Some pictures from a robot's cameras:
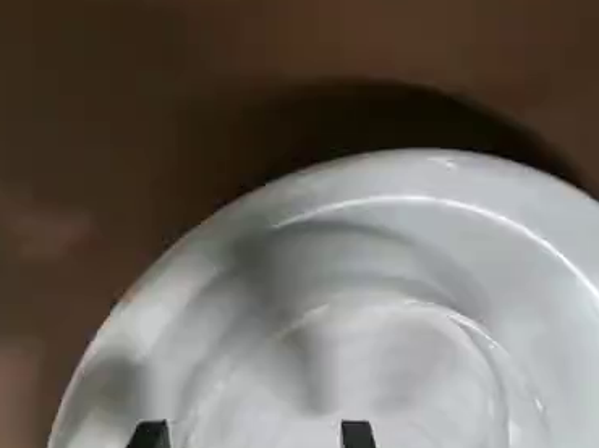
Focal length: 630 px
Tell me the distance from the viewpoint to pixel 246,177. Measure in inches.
6.4 inches
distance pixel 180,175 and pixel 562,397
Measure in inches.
5.0 inches
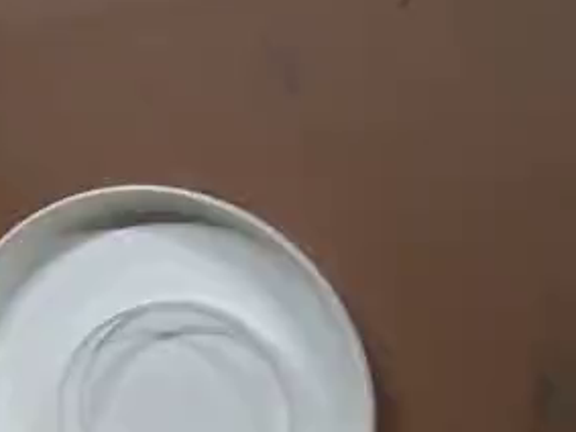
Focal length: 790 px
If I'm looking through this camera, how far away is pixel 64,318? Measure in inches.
13.0 inches
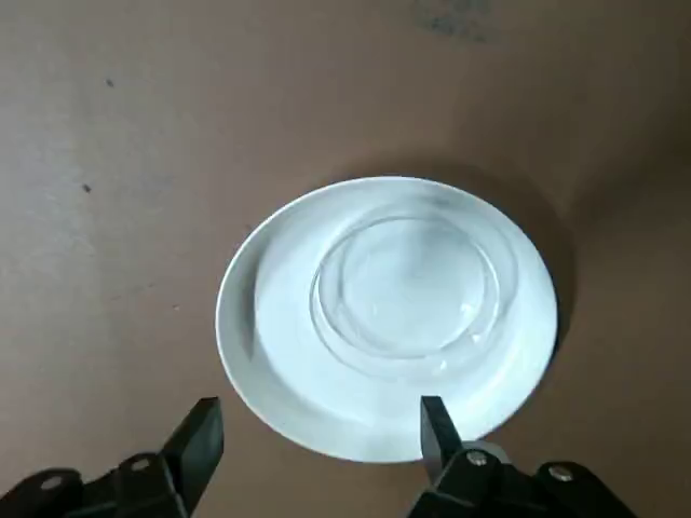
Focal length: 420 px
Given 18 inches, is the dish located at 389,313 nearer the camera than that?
Yep
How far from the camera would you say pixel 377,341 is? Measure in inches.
9.8 inches
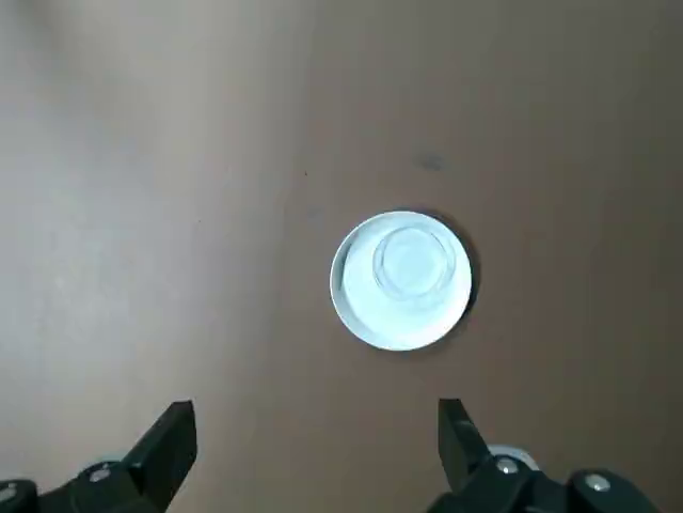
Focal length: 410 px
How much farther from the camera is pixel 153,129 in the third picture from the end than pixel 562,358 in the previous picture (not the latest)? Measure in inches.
2.7 inches
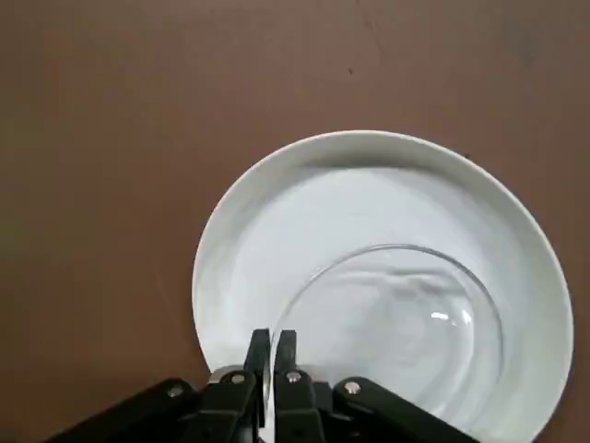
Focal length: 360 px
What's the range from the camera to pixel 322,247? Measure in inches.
7.7 inches
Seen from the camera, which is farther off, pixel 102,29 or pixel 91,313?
Pixel 91,313
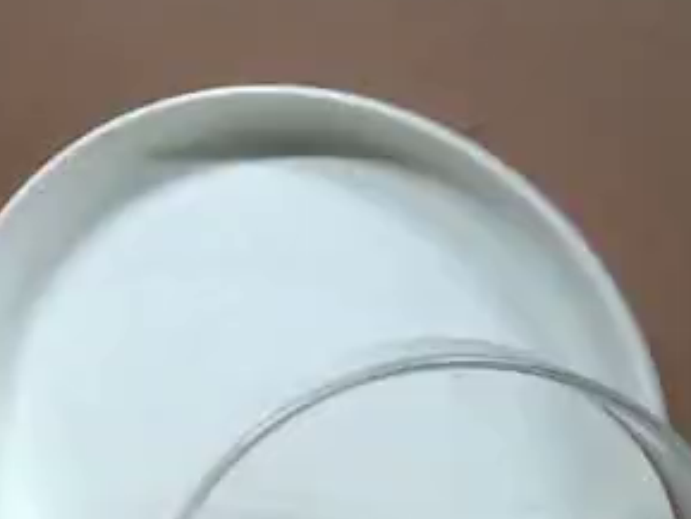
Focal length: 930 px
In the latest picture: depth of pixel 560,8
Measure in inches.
8.8 inches
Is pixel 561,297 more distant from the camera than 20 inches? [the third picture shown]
Nope
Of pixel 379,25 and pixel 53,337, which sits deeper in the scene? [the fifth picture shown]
Pixel 53,337
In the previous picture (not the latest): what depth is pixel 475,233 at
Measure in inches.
6.6 inches
